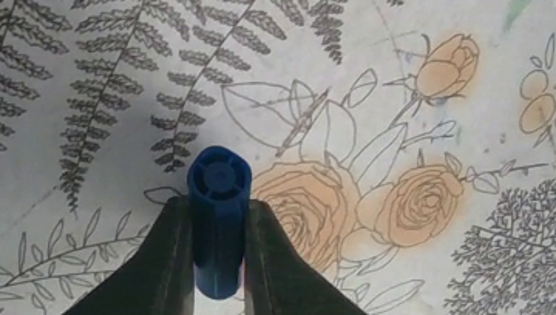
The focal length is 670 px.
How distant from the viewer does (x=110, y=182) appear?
5.51 inches

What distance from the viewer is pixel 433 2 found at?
156 mm

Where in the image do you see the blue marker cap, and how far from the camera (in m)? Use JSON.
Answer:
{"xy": [218, 199], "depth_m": 0.126}

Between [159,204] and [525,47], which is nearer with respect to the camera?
[159,204]

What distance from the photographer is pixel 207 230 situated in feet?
0.431

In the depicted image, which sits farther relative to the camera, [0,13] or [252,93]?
[252,93]

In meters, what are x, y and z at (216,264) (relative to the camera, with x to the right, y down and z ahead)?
(-0.013, 0.022, 0.139)

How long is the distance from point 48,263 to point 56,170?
0.023 meters

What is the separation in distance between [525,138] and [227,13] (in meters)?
0.101

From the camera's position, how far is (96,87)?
0.129 meters

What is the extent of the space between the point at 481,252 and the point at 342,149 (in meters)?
0.070

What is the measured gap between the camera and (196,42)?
5.29 inches

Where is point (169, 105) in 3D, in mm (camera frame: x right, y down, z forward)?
(-23, -11, 138)

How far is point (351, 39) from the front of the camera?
5.94 inches

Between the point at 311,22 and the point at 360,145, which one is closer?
the point at 311,22

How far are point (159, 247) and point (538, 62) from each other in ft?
0.397

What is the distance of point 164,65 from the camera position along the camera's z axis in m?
0.134

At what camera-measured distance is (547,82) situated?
18.6 centimetres
